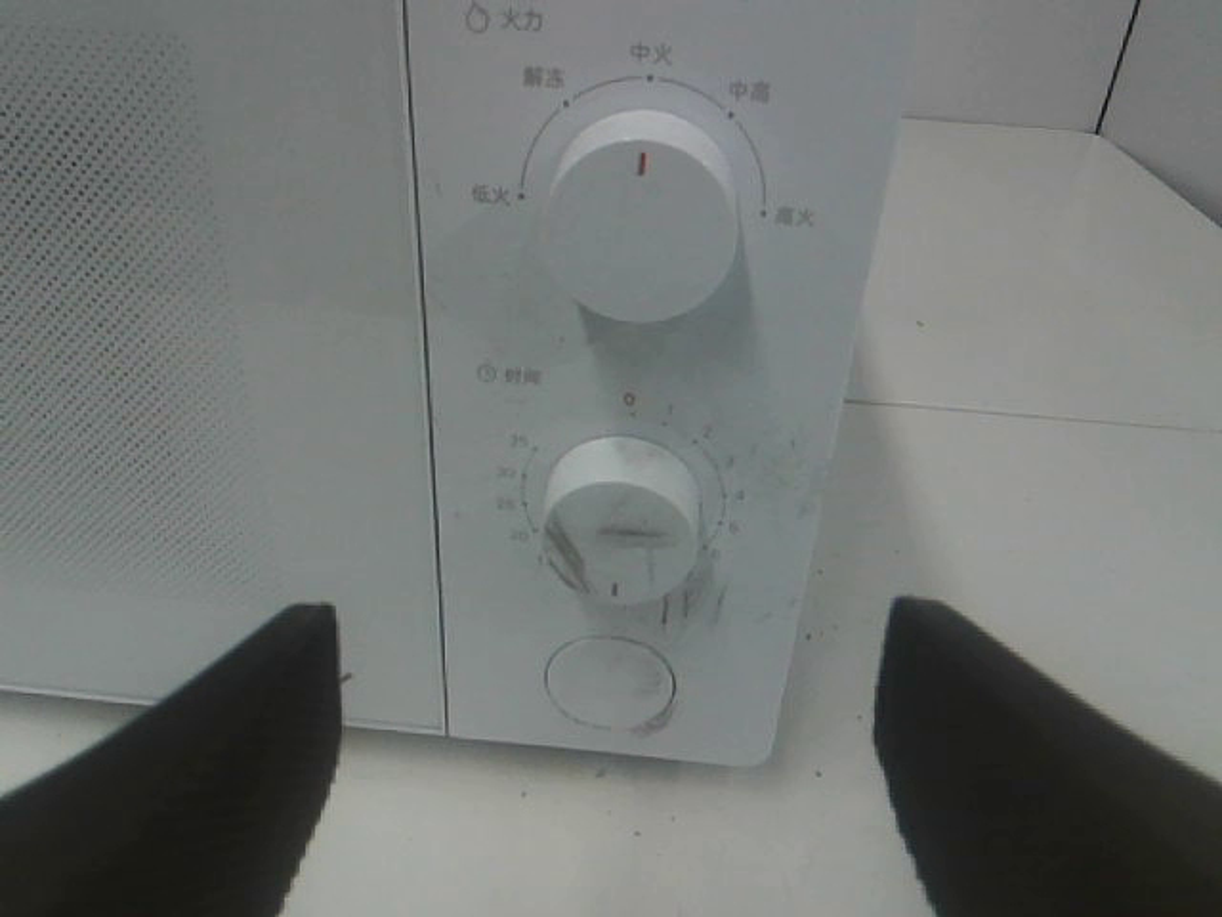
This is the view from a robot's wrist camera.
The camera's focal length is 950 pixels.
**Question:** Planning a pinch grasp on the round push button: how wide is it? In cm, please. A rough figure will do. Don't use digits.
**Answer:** Three centimetres

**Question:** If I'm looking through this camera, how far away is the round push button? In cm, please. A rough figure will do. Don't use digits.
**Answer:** Twenty-six centimetres

